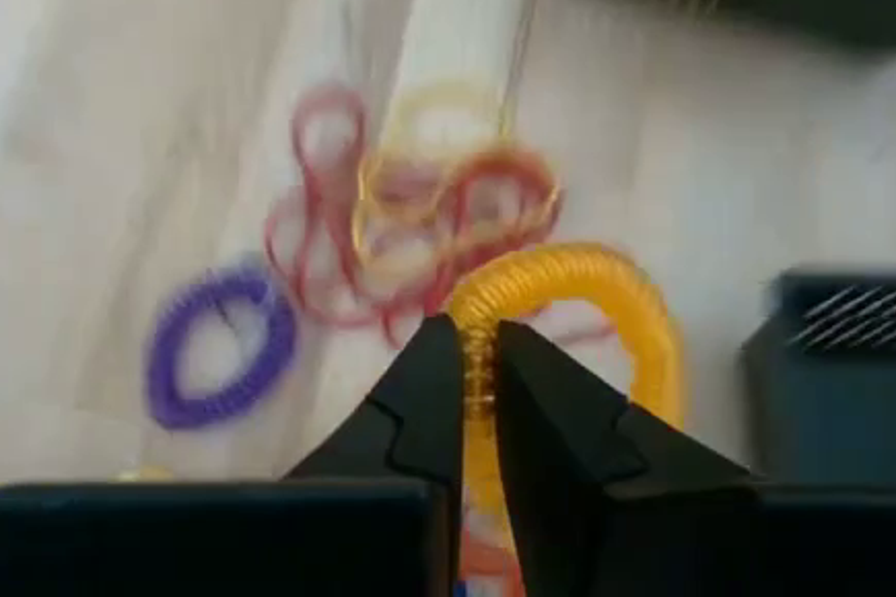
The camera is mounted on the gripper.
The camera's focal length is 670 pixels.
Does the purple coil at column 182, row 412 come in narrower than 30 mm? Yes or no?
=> no
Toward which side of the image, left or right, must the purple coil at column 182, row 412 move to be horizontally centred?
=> right
